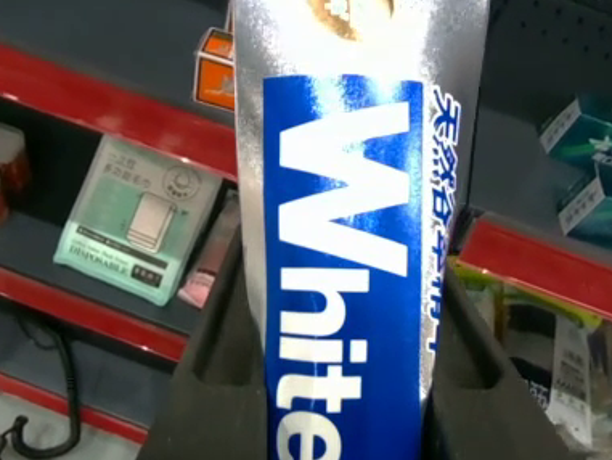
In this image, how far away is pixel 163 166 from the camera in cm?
74.5

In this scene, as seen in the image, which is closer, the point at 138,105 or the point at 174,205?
the point at 138,105

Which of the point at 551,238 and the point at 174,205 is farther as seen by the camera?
the point at 174,205

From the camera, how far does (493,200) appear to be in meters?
0.42

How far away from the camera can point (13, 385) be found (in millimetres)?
1004

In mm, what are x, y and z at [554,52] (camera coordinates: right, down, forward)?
(268, -192, 591)

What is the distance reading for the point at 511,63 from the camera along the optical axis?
22.36 inches

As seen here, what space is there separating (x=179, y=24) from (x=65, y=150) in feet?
1.59

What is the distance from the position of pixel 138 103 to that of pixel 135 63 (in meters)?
0.04

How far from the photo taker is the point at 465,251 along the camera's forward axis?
1.358 ft

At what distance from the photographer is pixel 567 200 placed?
0.42 m

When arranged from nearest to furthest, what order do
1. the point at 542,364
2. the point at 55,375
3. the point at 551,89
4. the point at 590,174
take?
the point at 590,174 → the point at 551,89 → the point at 542,364 → the point at 55,375

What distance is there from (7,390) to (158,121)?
2.890 ft

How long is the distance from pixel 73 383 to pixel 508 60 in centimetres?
91.9

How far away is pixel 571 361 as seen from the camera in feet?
2.47

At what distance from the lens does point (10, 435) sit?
3.297 feet

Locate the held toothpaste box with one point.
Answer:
(352,200)

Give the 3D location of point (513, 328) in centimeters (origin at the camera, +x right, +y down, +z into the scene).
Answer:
(29.4, 14.2, 76.6)
